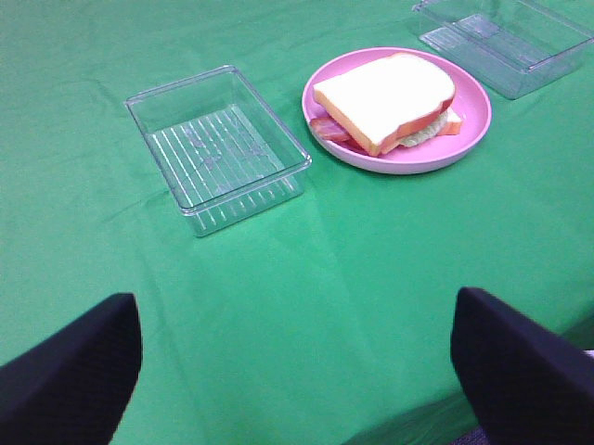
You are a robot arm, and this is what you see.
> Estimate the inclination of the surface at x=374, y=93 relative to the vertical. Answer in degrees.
88
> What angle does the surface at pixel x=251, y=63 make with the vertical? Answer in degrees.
90
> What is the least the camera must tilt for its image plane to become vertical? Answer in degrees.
52
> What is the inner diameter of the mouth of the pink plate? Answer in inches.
7.6
